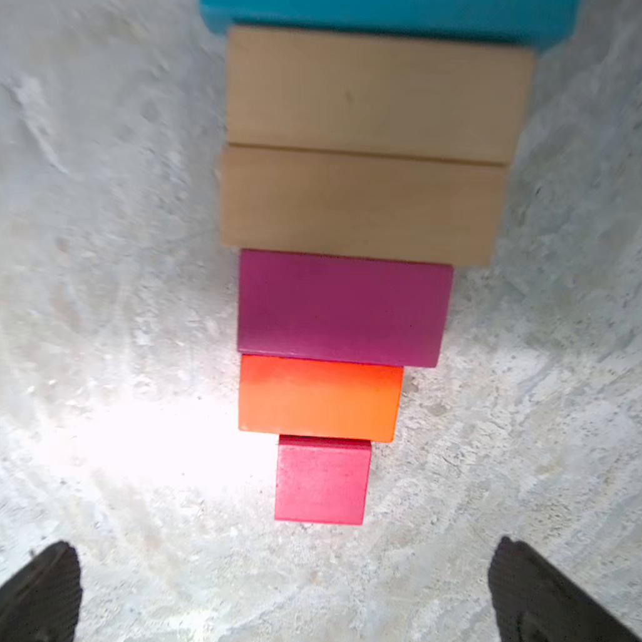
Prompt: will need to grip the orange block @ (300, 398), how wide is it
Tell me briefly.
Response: Somewhere near 0.023 m.

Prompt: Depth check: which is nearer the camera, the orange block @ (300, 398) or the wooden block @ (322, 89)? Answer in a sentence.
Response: The wooden block is in front.

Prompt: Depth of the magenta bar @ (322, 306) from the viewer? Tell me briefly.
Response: 0.124 m.

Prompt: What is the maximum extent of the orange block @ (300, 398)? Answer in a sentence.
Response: It's 0.050 m long.

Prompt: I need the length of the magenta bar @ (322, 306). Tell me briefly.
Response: 0.061 m end to end.

